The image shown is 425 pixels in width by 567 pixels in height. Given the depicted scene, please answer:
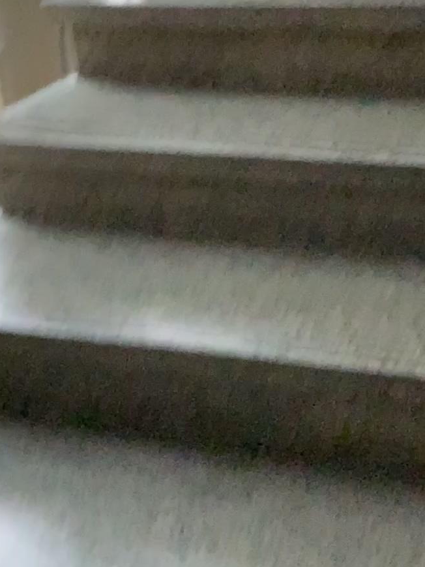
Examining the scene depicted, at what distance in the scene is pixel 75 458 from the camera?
1.39m

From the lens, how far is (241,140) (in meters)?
1.60

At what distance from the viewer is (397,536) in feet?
3.99

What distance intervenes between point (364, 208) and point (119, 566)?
63 cm

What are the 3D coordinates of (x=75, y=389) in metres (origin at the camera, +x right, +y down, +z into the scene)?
(-0.19, 0.15, 1.48)

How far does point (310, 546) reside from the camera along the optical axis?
3.98ft

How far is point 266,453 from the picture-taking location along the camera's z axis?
4.52ft

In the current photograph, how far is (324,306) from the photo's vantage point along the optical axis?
4.59 ft

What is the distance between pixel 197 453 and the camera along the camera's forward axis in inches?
54.8

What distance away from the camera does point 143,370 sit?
4.63 ft

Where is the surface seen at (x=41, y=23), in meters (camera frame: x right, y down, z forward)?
(-0.42, -0.63, 2.51)

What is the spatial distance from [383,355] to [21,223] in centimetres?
73

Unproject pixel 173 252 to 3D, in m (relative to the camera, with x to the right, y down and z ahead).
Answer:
(-0.06, -0.05, 1.59)

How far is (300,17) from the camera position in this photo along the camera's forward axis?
1.76 meters
